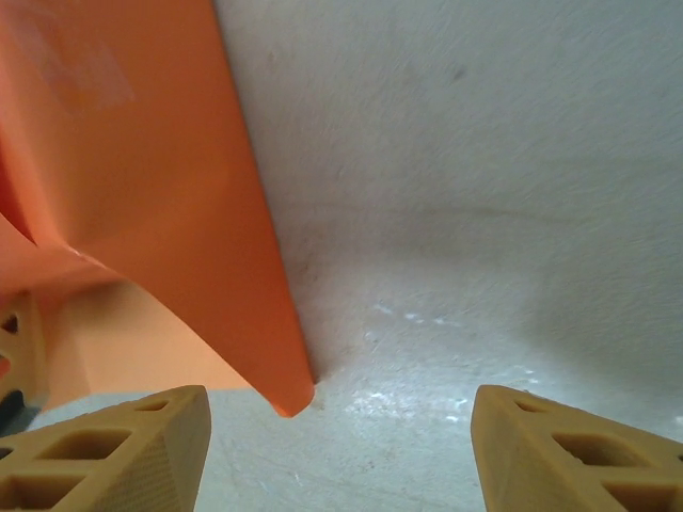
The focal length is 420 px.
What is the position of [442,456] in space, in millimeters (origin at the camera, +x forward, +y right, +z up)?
(128, 32, -62)

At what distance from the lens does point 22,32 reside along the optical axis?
0.086m

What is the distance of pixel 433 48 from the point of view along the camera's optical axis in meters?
0.108

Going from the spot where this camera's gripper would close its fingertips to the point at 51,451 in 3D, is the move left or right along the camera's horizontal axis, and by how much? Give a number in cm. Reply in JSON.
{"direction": "left", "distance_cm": 4.6}

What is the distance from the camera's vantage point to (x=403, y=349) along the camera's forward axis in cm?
12.8

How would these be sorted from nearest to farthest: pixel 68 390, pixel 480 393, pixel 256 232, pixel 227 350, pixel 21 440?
pixel 21 440 → pixel 480 393 → pixel 227 350 → pixel 256 232 → pixel 68 390

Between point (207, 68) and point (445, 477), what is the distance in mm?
145

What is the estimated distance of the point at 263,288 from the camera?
0.132 m

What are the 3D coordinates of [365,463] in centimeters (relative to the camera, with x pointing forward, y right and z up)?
(14.3, 0.9, -7.2)

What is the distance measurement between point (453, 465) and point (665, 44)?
0.391 feet

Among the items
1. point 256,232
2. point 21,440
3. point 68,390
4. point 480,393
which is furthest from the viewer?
point 68,390

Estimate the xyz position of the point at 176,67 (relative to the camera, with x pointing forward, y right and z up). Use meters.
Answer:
(0.117, -0.046, 0.052)

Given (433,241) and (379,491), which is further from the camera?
(379,491)

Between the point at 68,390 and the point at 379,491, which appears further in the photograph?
the point at 68,390

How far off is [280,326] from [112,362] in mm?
124

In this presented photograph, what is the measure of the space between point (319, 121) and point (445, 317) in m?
0.069

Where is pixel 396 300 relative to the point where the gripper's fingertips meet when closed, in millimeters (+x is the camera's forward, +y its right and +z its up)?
(32, 16, 20)

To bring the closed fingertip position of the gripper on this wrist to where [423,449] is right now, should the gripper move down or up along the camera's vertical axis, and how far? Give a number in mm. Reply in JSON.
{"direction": "down", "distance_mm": 27}

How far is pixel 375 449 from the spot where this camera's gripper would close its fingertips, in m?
0.057

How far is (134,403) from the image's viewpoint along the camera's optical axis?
0.082 metres

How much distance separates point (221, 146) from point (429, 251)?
69 mm

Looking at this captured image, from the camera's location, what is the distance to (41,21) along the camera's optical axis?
0.089m

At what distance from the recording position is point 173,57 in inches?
4.62

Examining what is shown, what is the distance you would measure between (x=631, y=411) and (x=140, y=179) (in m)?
0.131

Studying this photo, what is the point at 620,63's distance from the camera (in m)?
0.090

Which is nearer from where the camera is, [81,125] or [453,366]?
[81,125]

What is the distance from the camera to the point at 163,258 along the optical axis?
103 millimetres
